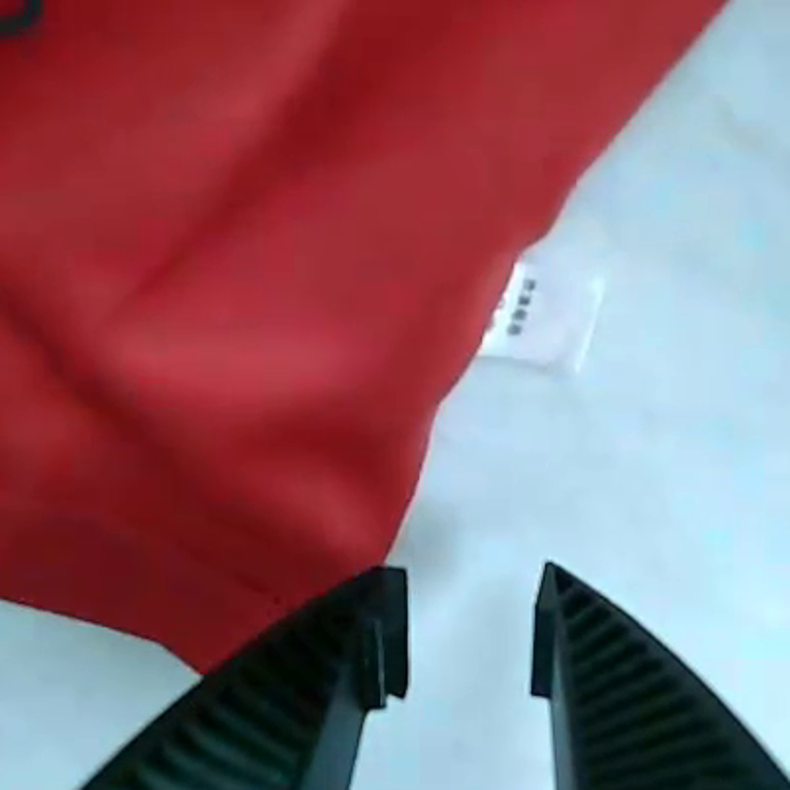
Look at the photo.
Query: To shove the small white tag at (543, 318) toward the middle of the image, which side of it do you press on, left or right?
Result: Right
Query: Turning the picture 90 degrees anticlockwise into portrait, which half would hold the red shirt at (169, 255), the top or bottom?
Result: Bottom
